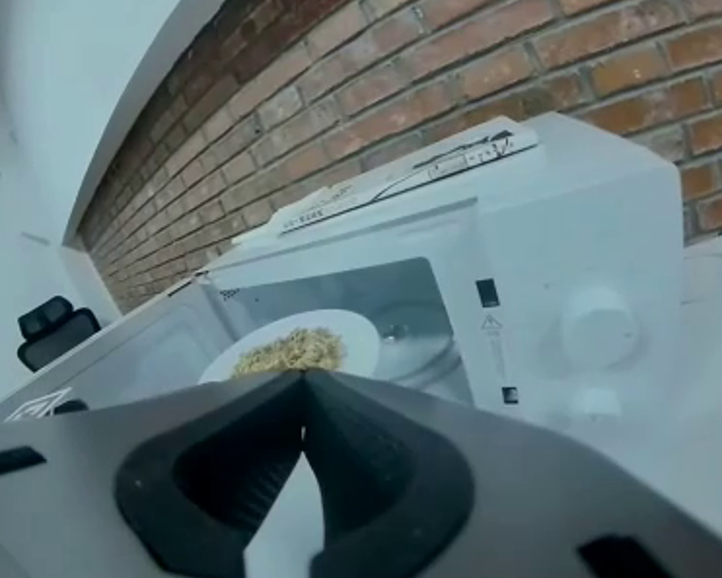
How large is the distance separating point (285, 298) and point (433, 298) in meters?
0.23

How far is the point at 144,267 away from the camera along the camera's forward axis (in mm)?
1132

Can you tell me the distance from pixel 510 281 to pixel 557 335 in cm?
4.3

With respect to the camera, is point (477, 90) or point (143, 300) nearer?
point (477, 90)

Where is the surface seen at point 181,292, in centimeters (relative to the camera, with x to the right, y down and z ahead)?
(-21.6, 1.2, 32.0)

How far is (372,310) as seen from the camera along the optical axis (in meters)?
0.52

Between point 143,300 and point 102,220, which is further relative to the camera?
point 143,300

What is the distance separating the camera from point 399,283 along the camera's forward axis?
20.31 inches

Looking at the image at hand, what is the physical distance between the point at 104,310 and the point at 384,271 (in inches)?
87.33

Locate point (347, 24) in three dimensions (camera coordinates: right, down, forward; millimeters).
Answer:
(-6, -408, 346)

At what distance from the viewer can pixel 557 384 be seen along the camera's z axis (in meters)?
0.17

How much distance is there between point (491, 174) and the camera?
17.6 cm

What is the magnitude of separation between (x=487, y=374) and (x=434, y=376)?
10.6 centimetres

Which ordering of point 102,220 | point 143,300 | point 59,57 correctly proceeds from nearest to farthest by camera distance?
1. point 59,57
2. point 102,220
3. point 143,300

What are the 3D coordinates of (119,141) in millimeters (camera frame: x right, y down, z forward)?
(-747, -437, 647)

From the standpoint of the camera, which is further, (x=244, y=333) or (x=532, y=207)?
(x=244, y=333)

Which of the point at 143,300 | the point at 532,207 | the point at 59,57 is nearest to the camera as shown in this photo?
the point at 532,207

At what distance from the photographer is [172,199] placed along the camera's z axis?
765mm

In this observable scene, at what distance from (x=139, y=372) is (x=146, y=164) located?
2.625ft

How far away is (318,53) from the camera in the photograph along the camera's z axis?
1.277 feet

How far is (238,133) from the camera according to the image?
53.9 cm

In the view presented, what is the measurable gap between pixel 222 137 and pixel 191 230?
364mm

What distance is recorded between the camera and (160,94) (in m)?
0.56
